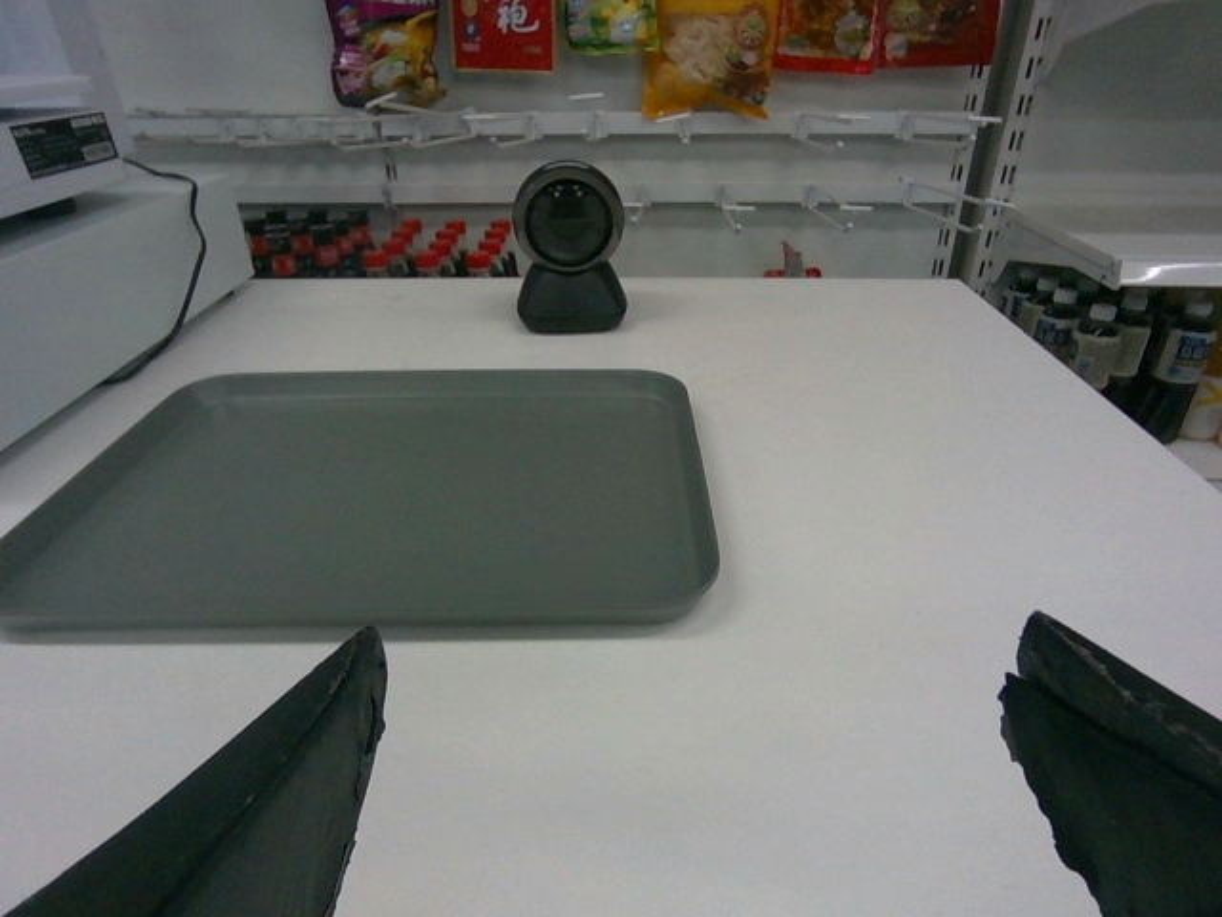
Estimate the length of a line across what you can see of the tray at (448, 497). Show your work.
True span: about 34.9 cm
Endpoints: (45, 501), (708, 496)
Span in the image = sqrt((708 - 45)^2 + (501 - 496)^2) = 663 px
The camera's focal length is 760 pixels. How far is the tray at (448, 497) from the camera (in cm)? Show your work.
Distance from the camera = focal length * true span / span in the image = 760 * 34.9 / 663 = 40.0 cm
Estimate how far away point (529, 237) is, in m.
0.627
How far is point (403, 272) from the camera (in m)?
1.067
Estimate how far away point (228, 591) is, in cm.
36.2
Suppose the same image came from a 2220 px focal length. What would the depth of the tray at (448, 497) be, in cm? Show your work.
Distance from the camera = focal length * true span / span in the image = 2220 * 34.9 / 663 = 116.9 cm
